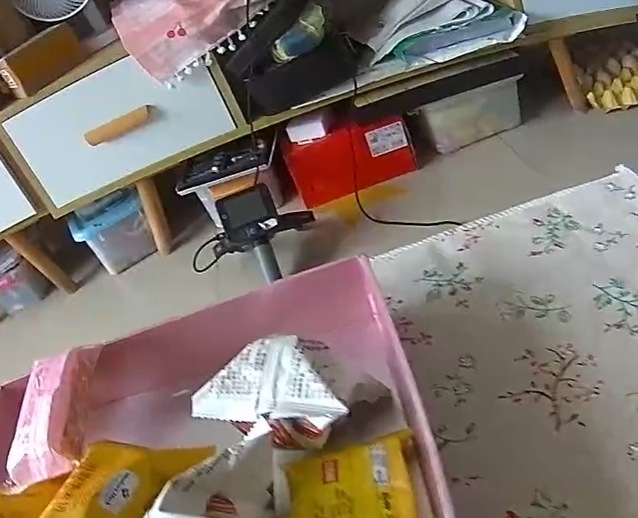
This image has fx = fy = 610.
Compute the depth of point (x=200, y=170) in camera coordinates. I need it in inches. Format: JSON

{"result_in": 43.0}

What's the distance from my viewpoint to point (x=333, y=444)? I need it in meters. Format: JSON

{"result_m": 0.284}

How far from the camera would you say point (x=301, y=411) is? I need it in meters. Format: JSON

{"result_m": 0.253}

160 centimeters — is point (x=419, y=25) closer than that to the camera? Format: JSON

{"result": true}

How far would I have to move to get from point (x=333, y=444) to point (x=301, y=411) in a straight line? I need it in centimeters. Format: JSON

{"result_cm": 4.1}

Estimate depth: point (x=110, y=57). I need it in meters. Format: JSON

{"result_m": 0.939}

